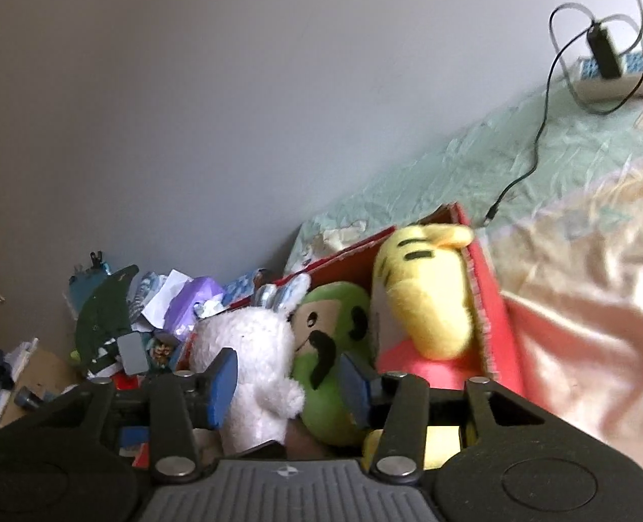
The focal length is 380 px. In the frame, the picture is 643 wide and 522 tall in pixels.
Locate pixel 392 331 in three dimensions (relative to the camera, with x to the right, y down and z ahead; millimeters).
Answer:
(39, 38, 202)

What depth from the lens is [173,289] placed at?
752 mm

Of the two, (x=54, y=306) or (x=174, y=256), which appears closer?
(x=174, y=256)

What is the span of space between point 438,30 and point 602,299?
18.60 inches

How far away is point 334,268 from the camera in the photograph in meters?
0.304

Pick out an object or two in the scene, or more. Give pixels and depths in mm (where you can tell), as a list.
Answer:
- box (495, 310)
- rabbit (254, 365): 230 mm

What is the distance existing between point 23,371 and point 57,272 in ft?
1.170

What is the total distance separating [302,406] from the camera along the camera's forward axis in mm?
212

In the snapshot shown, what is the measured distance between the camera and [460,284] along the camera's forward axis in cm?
19.1

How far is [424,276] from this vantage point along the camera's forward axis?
189 millimetres

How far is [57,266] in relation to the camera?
1.004m

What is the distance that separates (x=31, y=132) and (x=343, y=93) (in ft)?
2.536

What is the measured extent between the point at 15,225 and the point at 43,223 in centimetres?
16.7

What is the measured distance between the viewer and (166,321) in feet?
2.280

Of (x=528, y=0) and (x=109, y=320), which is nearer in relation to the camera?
(x=528, y=0)

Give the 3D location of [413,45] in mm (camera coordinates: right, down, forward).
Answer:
(155, -345, 523)

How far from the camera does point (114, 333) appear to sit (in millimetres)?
681

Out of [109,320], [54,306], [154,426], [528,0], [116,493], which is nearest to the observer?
[116,493]
